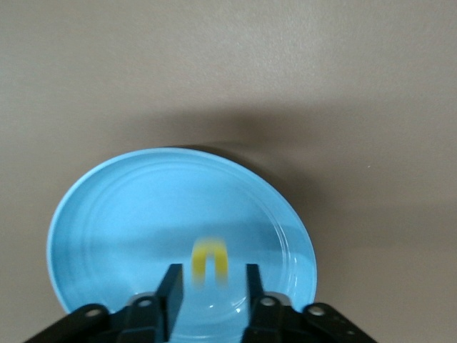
Operator: camera image wise should i go up or down to be aiming at the blue plate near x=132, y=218
[A] up
[B] down
Robot: A
Operator: If I'm looking through this camera, how far away is the yellow arch?
[A] 0.21 meters
[B] 1.03 meters
[C] 0.36 meters
[D] 0.61 meters
Robot: A
Operator: For the blue plate, what's the left/right correction for the gripper?
[A] left 0.06 meters
[B] right 0.06 meters
Robot: A
